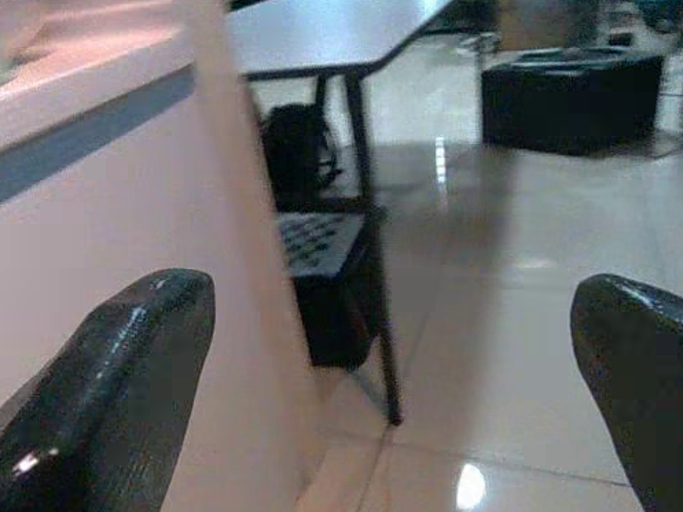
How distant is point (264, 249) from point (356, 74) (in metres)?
0.27

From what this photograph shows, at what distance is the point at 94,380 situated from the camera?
6.5 cm

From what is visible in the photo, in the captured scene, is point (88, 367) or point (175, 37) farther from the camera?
point (175, 37)

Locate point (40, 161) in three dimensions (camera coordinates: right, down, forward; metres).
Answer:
(-0.246, -0.078, 0.463)

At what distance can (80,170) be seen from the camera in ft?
1.65

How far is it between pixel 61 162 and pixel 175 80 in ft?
0.59

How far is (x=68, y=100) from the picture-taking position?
469 mm

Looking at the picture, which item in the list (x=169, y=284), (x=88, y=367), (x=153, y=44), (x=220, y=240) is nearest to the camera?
(x=88, y=367)

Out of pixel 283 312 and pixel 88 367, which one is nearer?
pixel 88 367

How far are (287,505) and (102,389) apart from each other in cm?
94.3

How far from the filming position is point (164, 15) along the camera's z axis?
602 millimetres

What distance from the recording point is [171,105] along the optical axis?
0.61 m

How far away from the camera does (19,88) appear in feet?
1.42

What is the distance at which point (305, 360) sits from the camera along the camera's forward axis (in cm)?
93.6

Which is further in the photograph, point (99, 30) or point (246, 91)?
point (246, 91)

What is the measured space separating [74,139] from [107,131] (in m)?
0.04

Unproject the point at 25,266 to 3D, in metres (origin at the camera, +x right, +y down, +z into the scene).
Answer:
(-0.253, 0.009, 0.455)

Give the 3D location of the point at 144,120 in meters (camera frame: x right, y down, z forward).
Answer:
(-0.199, -0.138, 0.572)

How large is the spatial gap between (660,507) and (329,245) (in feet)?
3.76

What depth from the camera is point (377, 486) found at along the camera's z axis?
945 mm

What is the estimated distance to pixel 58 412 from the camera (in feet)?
0.20

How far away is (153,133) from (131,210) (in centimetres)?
8.5

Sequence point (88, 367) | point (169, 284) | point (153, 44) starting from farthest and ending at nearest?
1. point (153, 44)
2. point (169, 284)
3. point (88, 367)
